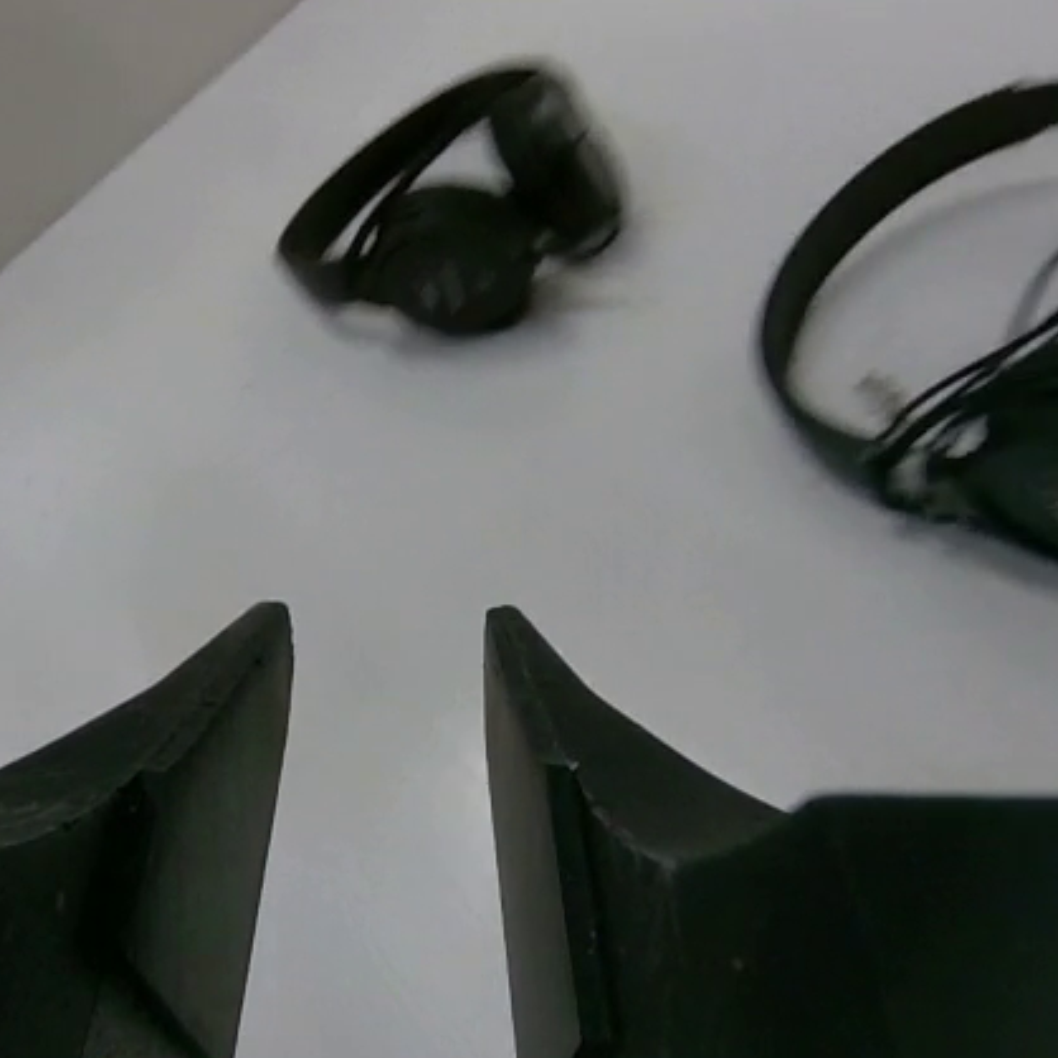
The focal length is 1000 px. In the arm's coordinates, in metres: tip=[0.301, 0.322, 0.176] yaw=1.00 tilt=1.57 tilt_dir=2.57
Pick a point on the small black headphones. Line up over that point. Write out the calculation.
Small black headphones: pixel (446, 254)
Going straight down, the gripper lands at: (652, 930)
Error right in the image ≈ -0.031 m
Error up in the image ≈ 0.240 m
Image right, in the arm's axes = (cos(yaw), sin(yaw)) = (cos(1.00), sin(1.00)) = (0.540, 0.841)
Image up, in the arm's axes = (-sin(yaw), cos(yaw)) = (-0.841, 0.540)
Move = error right · image right + error up · image up = -0.031 · (0.540, 0.841) + 0.240 · (-0.841, 0.540) = (-0.219, 0.104) m
Goal = tip + move = (0.301, 0.322) + (-0.219, 0.104) = (0.082, 0.426) m
Length of the move = √((-0.219)² + 0.104²) = 0.242 m
Lined up to begin with (within 0.02 m)? 0.242 ≥ 0.02, so no
